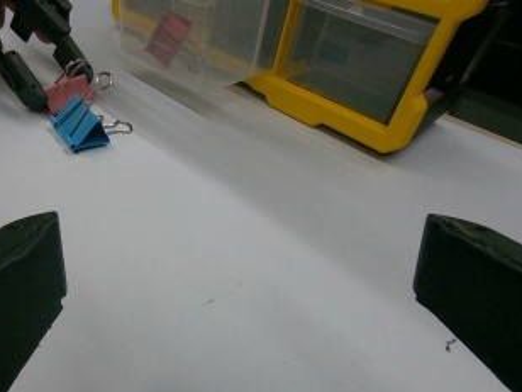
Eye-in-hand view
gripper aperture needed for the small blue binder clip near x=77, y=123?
I'd say 2.8 centimeters.

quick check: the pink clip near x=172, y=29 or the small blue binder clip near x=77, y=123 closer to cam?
The small blue binder clip is in front.

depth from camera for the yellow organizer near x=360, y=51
29.2 centimeters or so.

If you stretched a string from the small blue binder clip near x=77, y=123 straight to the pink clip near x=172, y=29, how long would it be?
approx 11.3 centimeters

